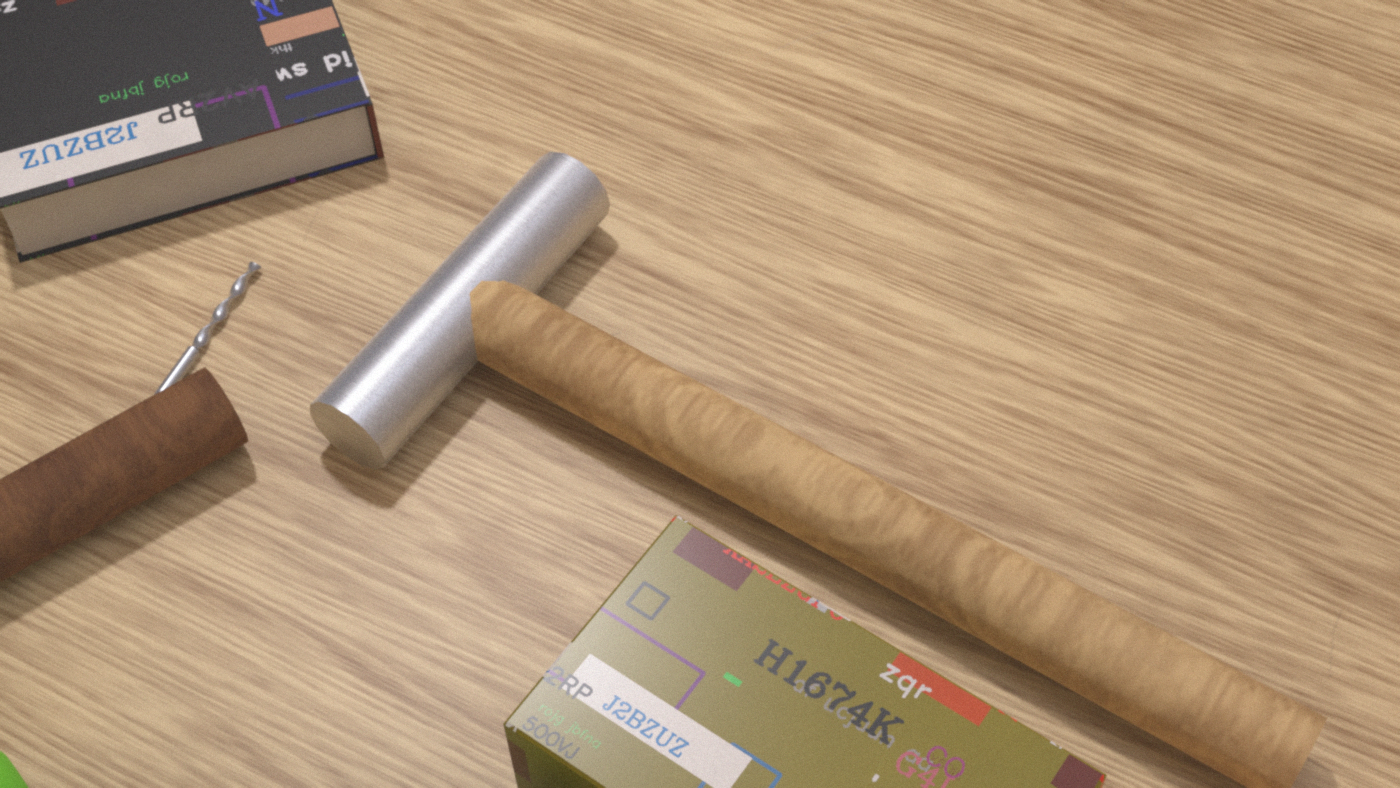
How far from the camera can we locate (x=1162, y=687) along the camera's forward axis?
48.6 centimetres

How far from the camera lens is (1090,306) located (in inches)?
22.99

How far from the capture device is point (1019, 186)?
2.005ft

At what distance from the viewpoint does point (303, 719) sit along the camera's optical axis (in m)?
0.510

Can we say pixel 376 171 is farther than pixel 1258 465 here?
Yes

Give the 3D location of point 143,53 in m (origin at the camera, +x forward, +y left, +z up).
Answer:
(0.613, 0.176, 0.108)

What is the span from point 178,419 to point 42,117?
4.96 inches

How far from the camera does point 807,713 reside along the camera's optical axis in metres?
0.427

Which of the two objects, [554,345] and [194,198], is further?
[194,198]

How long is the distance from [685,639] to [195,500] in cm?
18.0

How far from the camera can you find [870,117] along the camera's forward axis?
0.629m

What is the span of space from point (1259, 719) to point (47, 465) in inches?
12.79

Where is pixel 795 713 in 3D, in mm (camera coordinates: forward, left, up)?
(427, -21, -70)

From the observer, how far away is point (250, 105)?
59.9 centimetres

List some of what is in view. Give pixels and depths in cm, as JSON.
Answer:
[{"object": "hammer", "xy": [783, 480], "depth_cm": 52.2}]

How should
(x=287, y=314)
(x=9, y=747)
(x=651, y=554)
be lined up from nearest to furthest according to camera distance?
(x=651, y=554), (x=9, y=747), (x=287, y=314)

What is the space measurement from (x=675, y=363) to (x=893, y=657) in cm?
16.3

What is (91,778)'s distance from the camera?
50.1 cm
